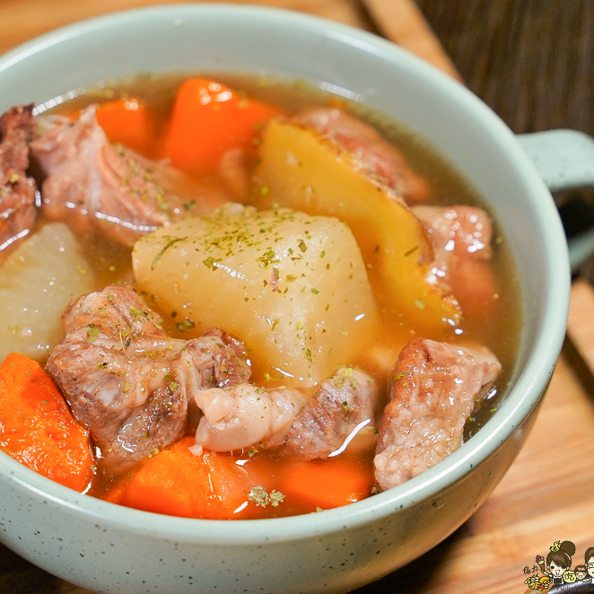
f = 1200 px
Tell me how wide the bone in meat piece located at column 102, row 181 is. 2.1cm.
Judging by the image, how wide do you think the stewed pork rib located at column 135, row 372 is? 3.5cm.
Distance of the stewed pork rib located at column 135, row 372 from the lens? 22.1cm.
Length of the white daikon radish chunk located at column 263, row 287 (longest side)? 4.9cm.
